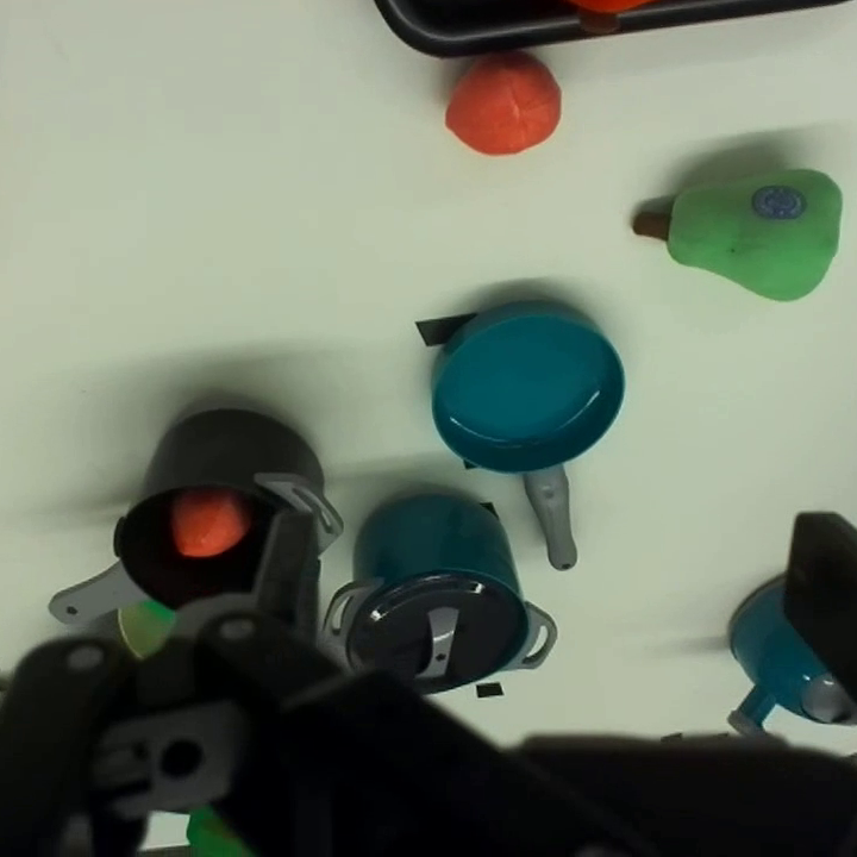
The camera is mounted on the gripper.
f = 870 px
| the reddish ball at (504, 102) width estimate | 5.0 centimeters |
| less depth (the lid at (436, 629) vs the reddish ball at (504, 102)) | The reddish ball |
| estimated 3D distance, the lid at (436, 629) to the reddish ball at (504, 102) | 29.8 centimeters |
